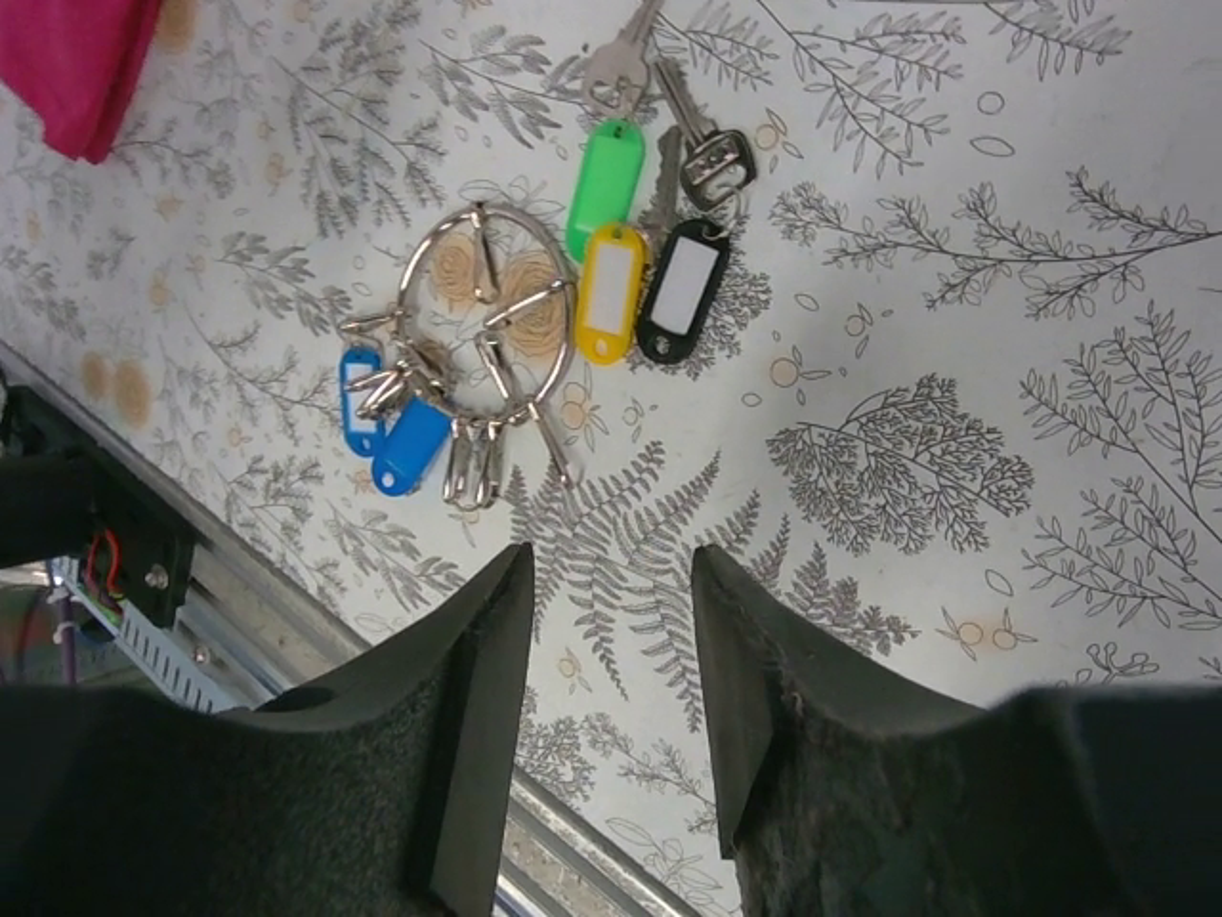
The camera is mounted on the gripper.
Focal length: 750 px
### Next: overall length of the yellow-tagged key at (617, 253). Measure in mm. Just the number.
48

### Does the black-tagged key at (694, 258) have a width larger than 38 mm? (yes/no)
no

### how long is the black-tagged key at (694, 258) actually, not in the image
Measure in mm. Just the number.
49

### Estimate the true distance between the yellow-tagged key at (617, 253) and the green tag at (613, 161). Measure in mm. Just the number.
31

